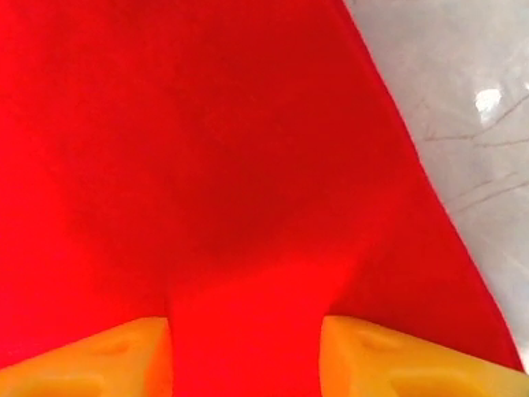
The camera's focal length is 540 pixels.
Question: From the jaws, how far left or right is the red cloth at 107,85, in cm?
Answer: 2.0 to the left

